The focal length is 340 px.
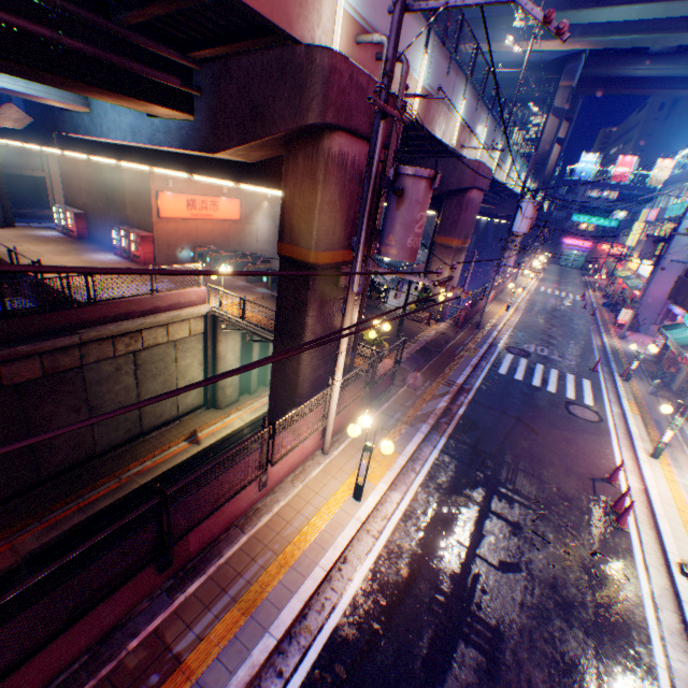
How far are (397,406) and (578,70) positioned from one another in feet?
163

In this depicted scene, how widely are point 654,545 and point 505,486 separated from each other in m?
3.53

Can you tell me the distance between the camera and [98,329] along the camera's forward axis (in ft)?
44.7

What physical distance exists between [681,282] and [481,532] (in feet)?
56.4

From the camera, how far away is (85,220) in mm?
26406

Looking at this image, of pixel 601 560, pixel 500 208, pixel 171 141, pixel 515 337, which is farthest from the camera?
pixel 500 208

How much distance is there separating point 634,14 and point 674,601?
4104cm

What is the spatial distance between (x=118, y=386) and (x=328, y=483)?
38.8 feet

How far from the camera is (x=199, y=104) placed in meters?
9.05

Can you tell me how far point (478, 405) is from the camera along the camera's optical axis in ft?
44.8

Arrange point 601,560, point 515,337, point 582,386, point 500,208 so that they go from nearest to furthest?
point 601,560 < point 582,386 < point 515,337 < point 500,208

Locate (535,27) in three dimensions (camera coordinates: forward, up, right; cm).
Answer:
(2339, 2153, 1305)

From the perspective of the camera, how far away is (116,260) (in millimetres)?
23016

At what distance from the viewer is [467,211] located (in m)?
19.8

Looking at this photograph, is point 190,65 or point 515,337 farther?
point 515,337

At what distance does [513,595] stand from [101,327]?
1592 cm

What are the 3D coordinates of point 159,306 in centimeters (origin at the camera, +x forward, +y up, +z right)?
(1582, 171, -848)

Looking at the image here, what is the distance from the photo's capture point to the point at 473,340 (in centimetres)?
2000

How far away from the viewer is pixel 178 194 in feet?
74.6

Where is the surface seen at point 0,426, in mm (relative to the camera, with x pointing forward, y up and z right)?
(12102, -2893, -12083)

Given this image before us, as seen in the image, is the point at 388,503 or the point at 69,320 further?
the point at 69,320

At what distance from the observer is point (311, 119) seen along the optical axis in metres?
7.54

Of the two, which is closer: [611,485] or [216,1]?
[216,1]
